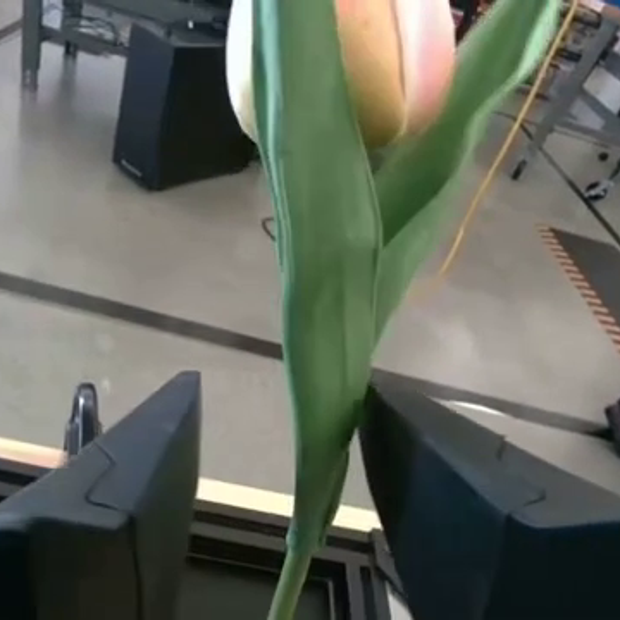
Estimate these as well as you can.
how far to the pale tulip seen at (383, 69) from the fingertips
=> 0.061 meters.
